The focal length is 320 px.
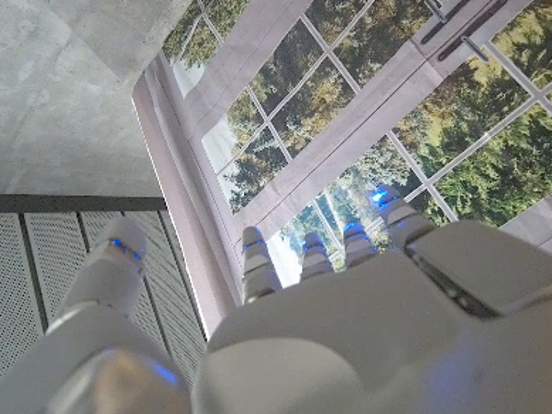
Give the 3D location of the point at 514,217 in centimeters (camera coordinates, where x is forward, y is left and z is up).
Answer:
(45.2, -36.2, -1.5)

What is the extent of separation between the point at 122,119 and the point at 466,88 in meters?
1.175

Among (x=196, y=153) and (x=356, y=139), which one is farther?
(x=196, y=153)

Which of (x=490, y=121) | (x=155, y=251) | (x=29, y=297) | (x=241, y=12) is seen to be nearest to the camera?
(x=490, y=121)

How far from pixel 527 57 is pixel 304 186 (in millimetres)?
427

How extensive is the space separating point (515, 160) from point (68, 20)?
1092 mm

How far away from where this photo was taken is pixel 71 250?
4.433ft

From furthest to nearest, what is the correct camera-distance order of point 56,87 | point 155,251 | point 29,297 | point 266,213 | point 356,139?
point 155,251, point 29,297, point 56,87, point 266,213, point 356,139

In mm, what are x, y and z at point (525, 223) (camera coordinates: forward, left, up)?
(445, -373, -22)

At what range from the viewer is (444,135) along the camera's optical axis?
1.682ft

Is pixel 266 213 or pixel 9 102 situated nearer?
pixel 266 213

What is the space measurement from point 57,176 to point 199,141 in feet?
2.628

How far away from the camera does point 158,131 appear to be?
97.2cm

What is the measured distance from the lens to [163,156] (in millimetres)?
942

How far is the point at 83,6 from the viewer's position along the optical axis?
876mm

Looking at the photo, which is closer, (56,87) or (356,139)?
(356,139)

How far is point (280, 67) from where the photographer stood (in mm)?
725

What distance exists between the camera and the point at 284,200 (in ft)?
2.291

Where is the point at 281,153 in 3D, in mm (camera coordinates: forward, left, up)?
(711, -15, 111)

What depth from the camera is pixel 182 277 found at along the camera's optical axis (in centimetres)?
162.6

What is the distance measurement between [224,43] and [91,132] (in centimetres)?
68.9

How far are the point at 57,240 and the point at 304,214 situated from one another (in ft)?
3.736

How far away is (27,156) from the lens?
3.928ft
